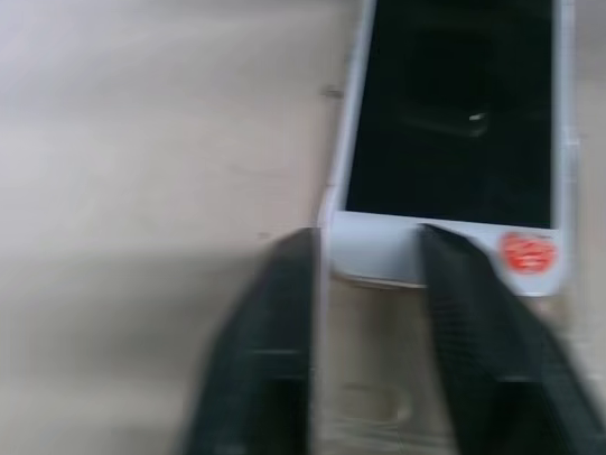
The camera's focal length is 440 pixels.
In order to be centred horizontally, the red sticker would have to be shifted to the left.
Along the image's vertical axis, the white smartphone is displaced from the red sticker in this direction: up.
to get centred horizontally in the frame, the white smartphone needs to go left.
